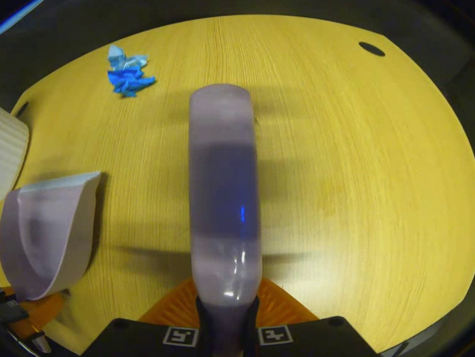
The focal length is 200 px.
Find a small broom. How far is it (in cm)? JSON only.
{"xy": [222, 197], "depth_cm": 10.4}
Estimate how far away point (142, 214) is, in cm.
18.9
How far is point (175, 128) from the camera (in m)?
0.209
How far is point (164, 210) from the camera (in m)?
0.186
